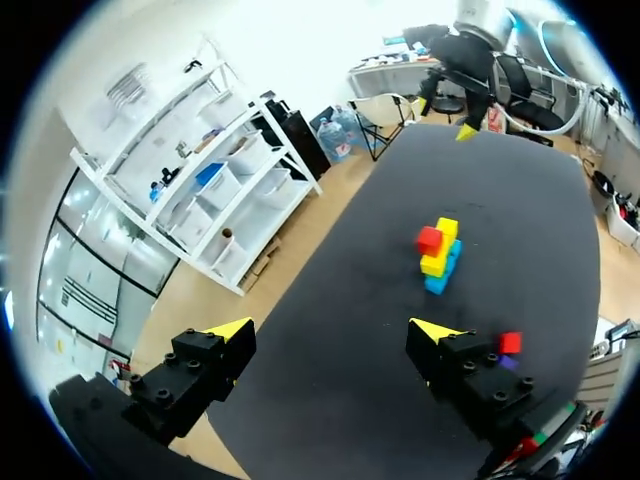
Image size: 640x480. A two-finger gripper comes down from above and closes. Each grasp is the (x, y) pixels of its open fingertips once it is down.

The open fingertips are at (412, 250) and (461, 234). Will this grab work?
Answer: Yes

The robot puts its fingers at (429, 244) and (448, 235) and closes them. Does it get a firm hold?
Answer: No

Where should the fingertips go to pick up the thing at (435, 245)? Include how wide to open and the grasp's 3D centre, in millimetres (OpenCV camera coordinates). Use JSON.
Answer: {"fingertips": [[421, 227], [459, 258]], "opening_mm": 85, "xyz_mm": [167, -4, 290]}

